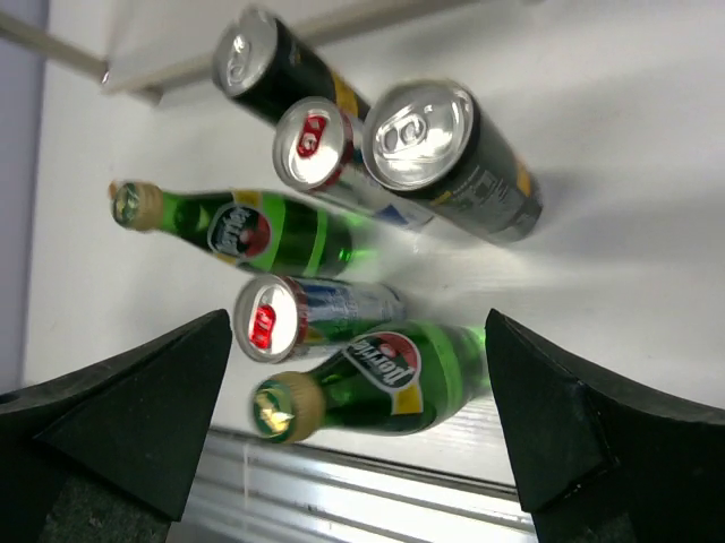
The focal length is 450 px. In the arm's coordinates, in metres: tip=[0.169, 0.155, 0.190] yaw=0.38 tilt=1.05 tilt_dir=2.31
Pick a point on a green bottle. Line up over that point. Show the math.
Green bottle: pixel (403, 376)
Where the gripper would land: (511, 313)
Error right in the picture ≈ -0.022 m
Error up in the picture ≈ -0.029 m
Picture right, in the arm's axes = (cos(yaw), sin(yaw)) = (cos(0.38), sin(0.38)) = (0.929, 0.371)
Picture up, in the arm's axes = (-sin(yaw), cos(yaw)) = (-0.371, 0.929)
Move = error right × picture right + error up × picture up = -0.022 × (0.929, 0.371) + (-0.029) × (-0.371, 0.929) = (-0.010, -0.035) m
Goal = tip + move = (0.169, 0.155) + (-0.010, -0.035) = (0.159, 0.120) m
Distance to move = √((-0.010)² + (-0.035)²) = 0.036 m
Lined up before the move (within 0.02 m)? 0.036 ≥ 0.02, so no
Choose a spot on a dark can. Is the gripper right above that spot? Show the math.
Dark can: pixel (434, 149)
Where the gripper would land: (511, 313)
Error right in the picture ≈ 0.008 m, ignoring height (the point only appears left of the landing spot because of the viewpoint)
Error up in the picture ≈ 0.073 m
Picture right, in the arm's axes = (cos(yaw), sin(yaw)) = (cos(0.38), sin(0.38)) = (0.929, 0.371)
Picture up, in the arm's axes = (-sin(yaw), cos(yaw)) = (-0.371, 0.929)
Move = error right × picture right + error up × picture up = 0.008 × (0.929, 0.371) + 0.073 × (-0.371, 0.929) = (-0.020, 0.071) m
Goal = tip + move = (0.169, 0.155) + (-0.020, 0.071) = (0.149, 0.226) m
Distance to move = √((-0.020)² + 0.071²) = 0.074 m
Lined up (within 0.02 m)? 0.074 ≥ 0.02, so no
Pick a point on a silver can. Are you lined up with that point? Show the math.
Silver can: pixel (315, 147)
Where the gripper would land: (511, 313)
Error right in the picture ≈ -0.067 m
Error up in the picture ≈ 0.093 m
Picture right, in the arm's axes = (cos(yaw), sin(yaw)) = (cos(0.38), sin(0.38)) = (0.929, 0.371)
Picture up, in the arm's axes = (-sin(yaw), cos(yaw)) = (-0.371, 0.929)
Move = error right × picture right + error up × picture up = -0.067 × (0.929, 0.371) + 0.093 × (-0.371, 0.929) = (-0.097, 0.062) m
Goal = tip + move = (0.169, 0.155) + (-0.097, 0.062) = (0.072, 0.217) m
Distance to move = √((-0.097)² + 0.062²) = 0.115 m
Lined up (within 0.02 m)? 0.115 ≥ 0.02, so no
